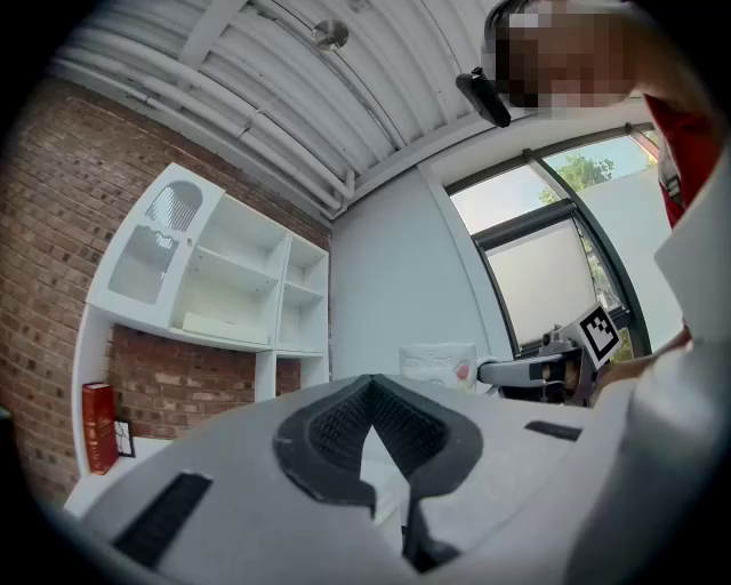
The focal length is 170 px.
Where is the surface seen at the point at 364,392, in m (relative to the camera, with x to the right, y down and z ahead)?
(-0.001, 0.061, 0.095)

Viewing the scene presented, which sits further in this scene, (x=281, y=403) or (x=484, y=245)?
(x=484, y=245)

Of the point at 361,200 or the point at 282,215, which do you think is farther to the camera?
the point at 361,200

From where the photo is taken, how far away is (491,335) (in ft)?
2.307

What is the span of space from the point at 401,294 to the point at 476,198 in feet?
3.681

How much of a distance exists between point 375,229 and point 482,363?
139.5 centimetres

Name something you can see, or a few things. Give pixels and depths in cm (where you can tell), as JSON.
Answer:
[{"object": "cup", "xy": [441, 363], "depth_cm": 16.4}, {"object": "white shelf", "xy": [216, 275], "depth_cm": 66.6}, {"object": "red book", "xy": [96, 429]}]

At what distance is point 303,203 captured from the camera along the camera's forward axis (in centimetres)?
149.7

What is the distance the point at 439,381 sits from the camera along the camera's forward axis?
157mm

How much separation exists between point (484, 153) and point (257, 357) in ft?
7.409

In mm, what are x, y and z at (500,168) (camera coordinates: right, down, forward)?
(1232, -1129, 1141)

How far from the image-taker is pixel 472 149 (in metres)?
1.098

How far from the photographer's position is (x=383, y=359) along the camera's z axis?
1035 mm

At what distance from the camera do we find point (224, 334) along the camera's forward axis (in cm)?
50.9

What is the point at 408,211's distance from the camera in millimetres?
1268

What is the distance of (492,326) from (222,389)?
134.8cm

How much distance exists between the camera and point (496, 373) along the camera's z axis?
0.168 meters

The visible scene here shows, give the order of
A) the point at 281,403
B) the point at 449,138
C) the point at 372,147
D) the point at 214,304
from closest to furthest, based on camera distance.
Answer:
1. the point at 281,403
2. the point at 214,304
3. the point at 449,138
4. the point at 372,147
